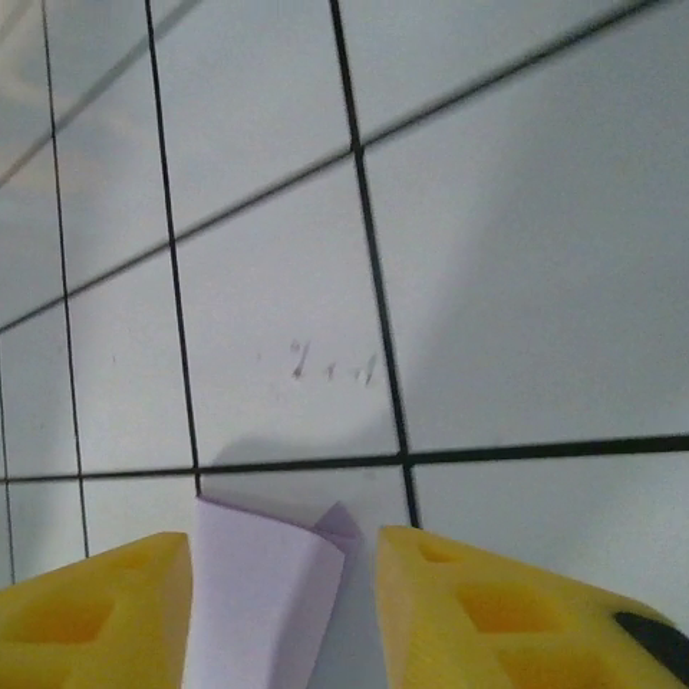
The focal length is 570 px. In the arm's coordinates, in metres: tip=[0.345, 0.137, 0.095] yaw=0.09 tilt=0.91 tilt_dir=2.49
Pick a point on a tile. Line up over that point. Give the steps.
Tile: pixel (132, 416)
Where the gripper would land: (491, 495)
Error right in the picture ≈ -0.171 m
Error up in the picture ≈ 0.021 m
Picture right, in the arm's axes = (cos(yaw), sin(yaw)) = (cos(0.09), sin(0.09)) = (0.996, 0.090)
Picture up, in the arm's axes = (-sin(yaw), cos(yaw)) = (-0.090, 0.996)
Move = error right · picture right + error up · picture up = -0.171 · (0.996, 0.090) + 0.021 · (-0.090, 0.996) = (-0.172, 0.006) m
New position = tip + move = (0.345, 0.137) + (-0.172, 0.006) = (0.173, 0.143) m
Length of the move = √((-0.172)² + 0.006²) = 0.172 m
Lined up before moving (within 0.02 m)? 0.172 ≥ 0.02, so no
